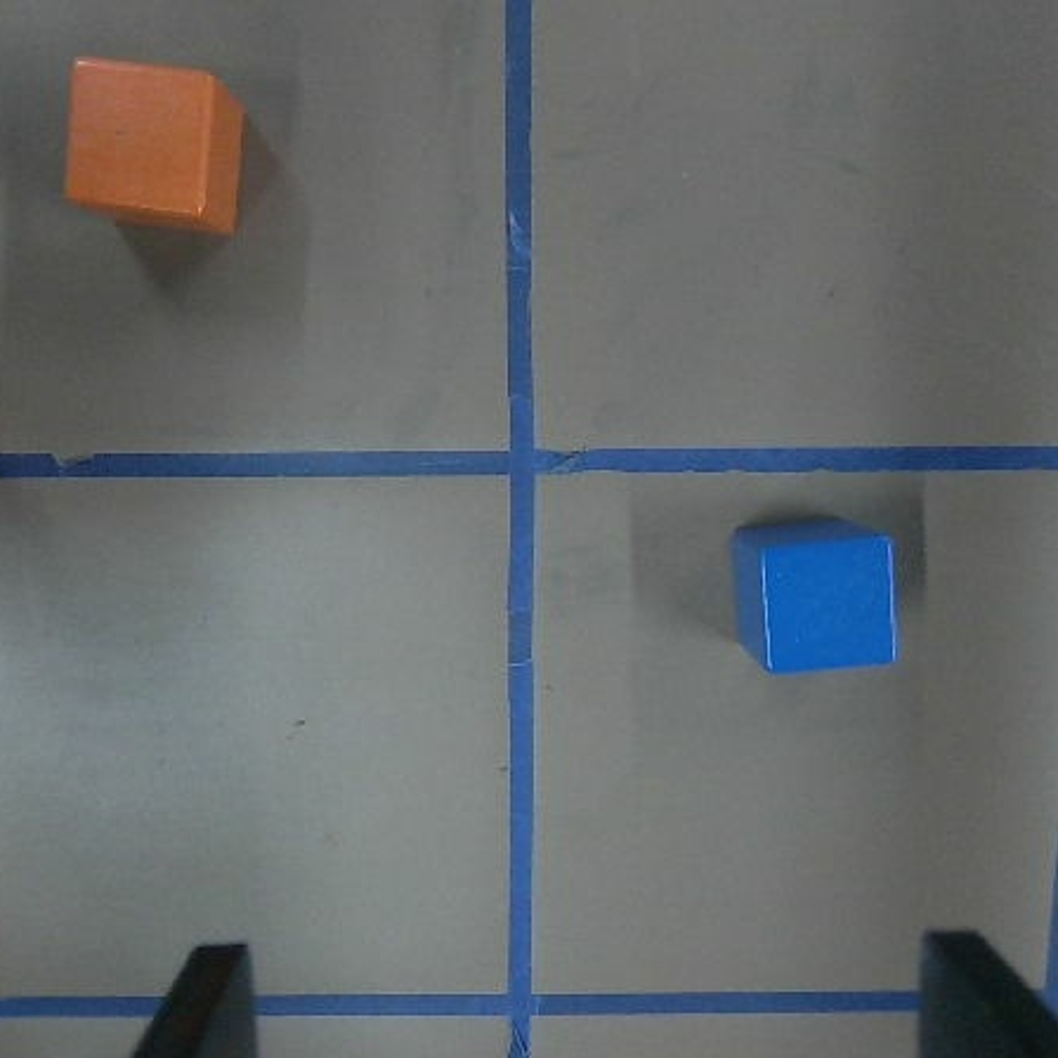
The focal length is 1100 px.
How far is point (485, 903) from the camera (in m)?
0.475
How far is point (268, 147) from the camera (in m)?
0.426
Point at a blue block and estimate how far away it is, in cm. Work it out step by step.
Pixel: (815, 591)
Edge pixels: (810, 523), (820, 669)
Apparent size = √((820 − 810)² + (669 − 523)²) = 146 px
Actual size ≈ 5.7 cm
Depth = focal length × actual size ÷ apparent size = 1100 × 5.7 ÷ 146 = 42.9 cm
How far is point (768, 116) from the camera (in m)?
0.425
